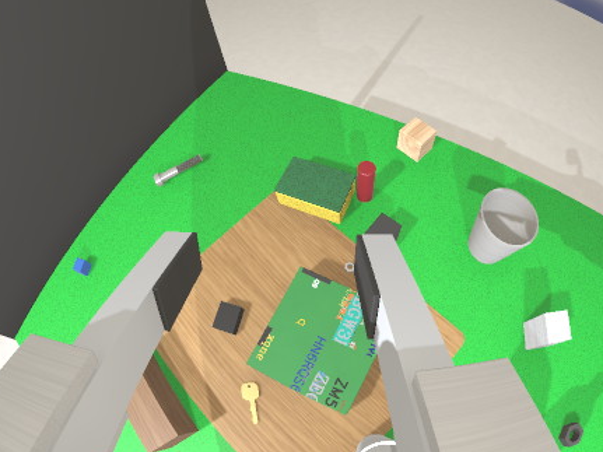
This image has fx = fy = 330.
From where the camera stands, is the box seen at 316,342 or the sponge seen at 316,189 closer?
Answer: Should be the box.
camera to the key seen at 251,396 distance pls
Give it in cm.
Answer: It's 38.1 centimeters away.
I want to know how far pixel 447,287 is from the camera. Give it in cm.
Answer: It's 41.9 centimeters away.
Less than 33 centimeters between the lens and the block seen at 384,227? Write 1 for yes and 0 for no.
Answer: 0
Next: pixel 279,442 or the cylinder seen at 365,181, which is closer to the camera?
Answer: Pixel 279,442, by the look of it.
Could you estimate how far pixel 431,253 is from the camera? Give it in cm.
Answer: I'd estimate 44.5 centimeters.
